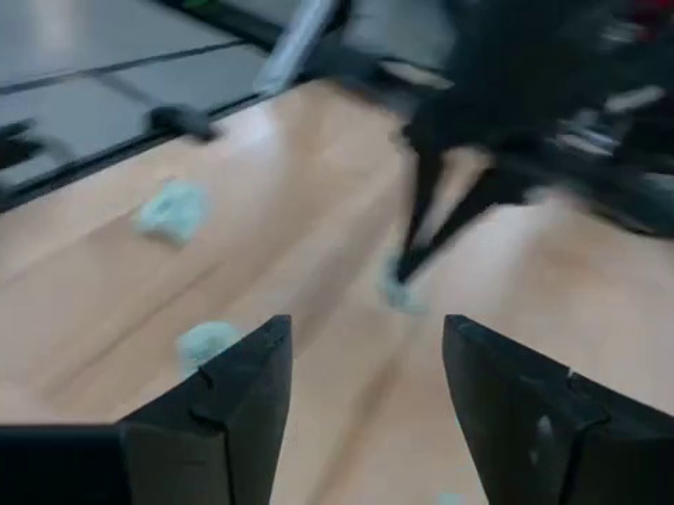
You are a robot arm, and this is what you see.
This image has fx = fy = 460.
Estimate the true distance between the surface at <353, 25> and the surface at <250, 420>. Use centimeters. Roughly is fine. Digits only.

54

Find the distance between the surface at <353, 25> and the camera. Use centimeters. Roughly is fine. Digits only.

53

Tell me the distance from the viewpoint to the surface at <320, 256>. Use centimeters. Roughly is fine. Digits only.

29

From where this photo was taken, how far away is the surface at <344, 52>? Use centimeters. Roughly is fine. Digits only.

54

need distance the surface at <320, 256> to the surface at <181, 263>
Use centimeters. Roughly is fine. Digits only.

9

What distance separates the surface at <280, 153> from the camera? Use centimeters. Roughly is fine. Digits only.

38

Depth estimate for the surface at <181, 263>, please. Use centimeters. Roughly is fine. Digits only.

25

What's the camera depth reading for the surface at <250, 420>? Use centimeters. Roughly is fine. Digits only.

7

